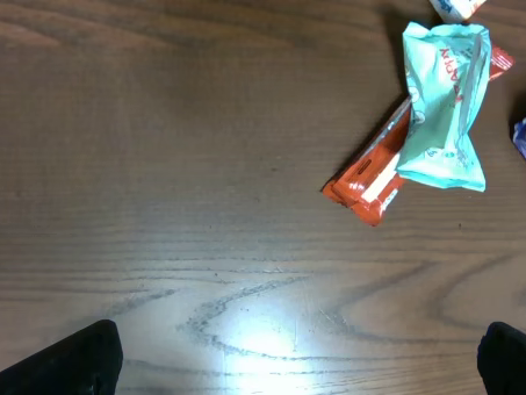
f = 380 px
need the TCP aimed at the teal packet at pixel <448, 50>, camera frame up or down?
up
Quick one: depth of the teal packet at pixel <448, 50>? A rough figure will do.
0.26 meters
how much left or right till im lined up with the teal packet at pixel <448, 50>
A rough figure will do.
0.10 meters to the right
